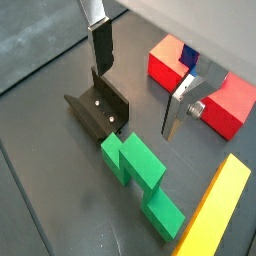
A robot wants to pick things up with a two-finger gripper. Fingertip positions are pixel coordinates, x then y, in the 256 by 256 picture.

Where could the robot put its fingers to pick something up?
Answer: [[113, 182], [166, 159]]

